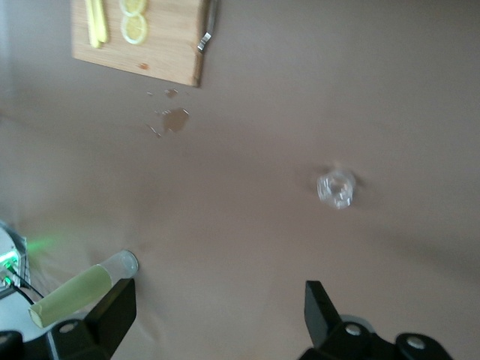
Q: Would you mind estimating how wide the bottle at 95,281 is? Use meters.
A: 0.064
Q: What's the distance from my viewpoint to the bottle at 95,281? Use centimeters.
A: 64.5
